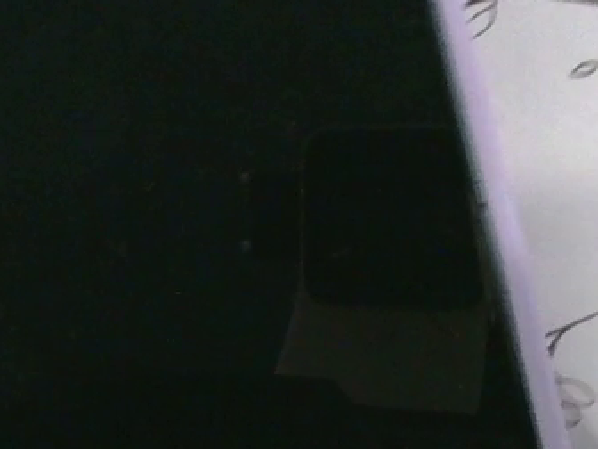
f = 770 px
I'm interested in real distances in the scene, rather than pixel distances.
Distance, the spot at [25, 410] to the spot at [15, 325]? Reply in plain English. A string stretched from the spot at [25, 410] to the spot at [15, 325] would measure 0.012 metres.
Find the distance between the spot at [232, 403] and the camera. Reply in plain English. Seen from the camera, the spot at [232, 403] lies at a depth of 0.099 metres.
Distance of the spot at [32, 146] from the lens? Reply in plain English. From the lens, the spot at [32, 146] is about 0.100 metres away.
